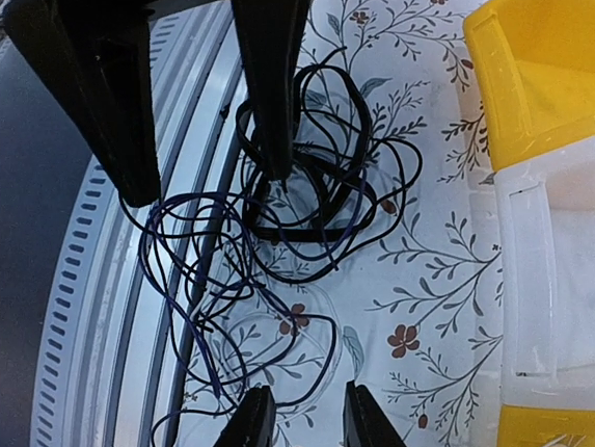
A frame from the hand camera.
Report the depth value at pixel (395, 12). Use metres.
Around 0.25 metres
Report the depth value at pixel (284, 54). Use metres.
Around 0.08 metres
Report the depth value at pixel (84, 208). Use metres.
Around 0.24 metres
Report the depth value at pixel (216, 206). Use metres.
Around 0.22 metres
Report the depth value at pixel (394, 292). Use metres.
Around 0.19 metres
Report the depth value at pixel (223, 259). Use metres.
Around 0.21 metres
